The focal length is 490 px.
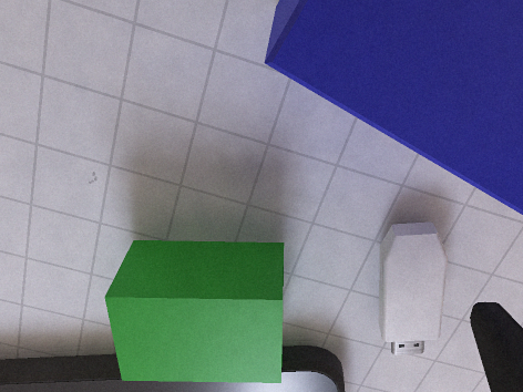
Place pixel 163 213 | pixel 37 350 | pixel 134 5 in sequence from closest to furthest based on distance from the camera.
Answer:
pixel 134 5, pixel 163 213, pixel 37 350

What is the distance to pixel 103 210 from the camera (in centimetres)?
11.2

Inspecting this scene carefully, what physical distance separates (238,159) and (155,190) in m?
0.020

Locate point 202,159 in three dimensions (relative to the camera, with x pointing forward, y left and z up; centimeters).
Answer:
(10.5, 1.2, 0.8)

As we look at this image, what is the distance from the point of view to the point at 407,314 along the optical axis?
0.113 metres

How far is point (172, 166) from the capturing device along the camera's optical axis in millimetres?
106

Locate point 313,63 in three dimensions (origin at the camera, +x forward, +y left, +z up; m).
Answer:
(0.051, -0.005, 0.014)

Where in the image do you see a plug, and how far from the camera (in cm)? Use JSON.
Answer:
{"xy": [411, 286], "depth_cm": 10.9}

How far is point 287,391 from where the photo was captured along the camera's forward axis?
12.6cm

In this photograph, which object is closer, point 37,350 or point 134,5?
point 134,5

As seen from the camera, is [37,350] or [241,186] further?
[37,350]

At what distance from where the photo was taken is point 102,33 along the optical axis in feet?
0.306

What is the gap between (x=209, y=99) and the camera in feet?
0.322

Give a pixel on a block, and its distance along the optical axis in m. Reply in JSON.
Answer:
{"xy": [199, 311], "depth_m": 0.099}

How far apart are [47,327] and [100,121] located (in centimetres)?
6.1

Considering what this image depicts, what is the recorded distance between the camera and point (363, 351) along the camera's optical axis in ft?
0.423

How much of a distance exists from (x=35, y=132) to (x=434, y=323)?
0.321ft

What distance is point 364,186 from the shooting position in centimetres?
10.6

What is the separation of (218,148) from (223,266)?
25 millimetres
